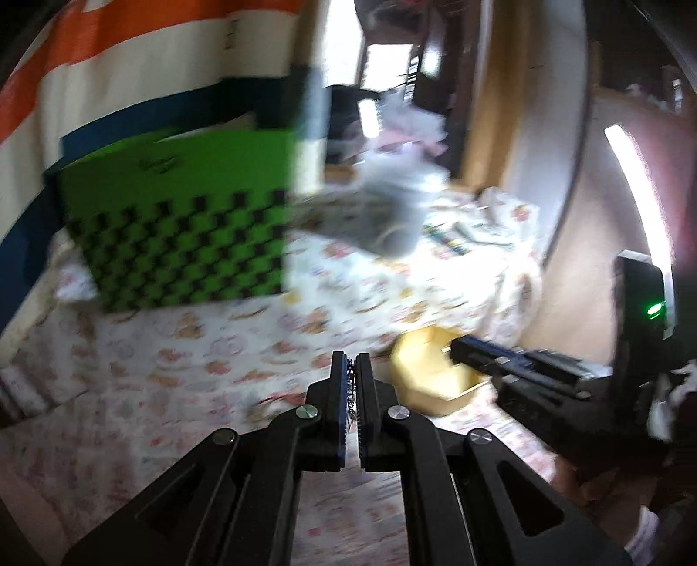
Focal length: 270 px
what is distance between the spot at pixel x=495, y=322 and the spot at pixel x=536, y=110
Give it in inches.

It comes to 15.8 in.

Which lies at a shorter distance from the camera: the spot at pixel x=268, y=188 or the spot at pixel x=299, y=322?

That's the spot at pixel x=268, y=188.

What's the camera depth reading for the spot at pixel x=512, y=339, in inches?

17.7 in.

